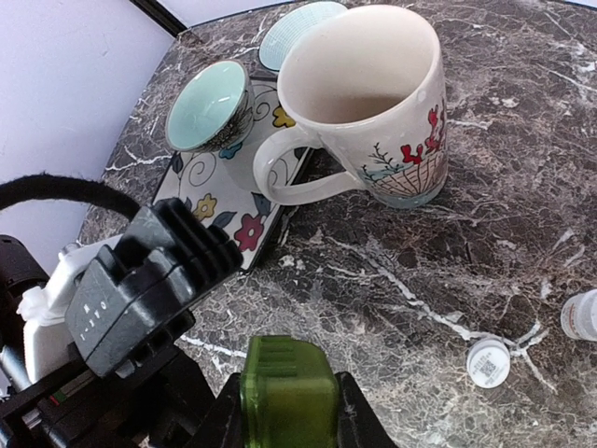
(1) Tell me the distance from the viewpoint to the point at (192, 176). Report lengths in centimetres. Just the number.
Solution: 39.2
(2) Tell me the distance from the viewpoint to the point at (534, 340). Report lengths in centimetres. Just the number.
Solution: 17.4
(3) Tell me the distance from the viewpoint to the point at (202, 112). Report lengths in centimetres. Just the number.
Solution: 36.5
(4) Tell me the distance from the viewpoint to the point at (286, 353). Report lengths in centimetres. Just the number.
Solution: 8.9
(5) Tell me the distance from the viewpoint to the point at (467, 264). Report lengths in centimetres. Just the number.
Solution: 21.7
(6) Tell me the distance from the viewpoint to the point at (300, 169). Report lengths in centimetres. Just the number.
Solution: 29.7
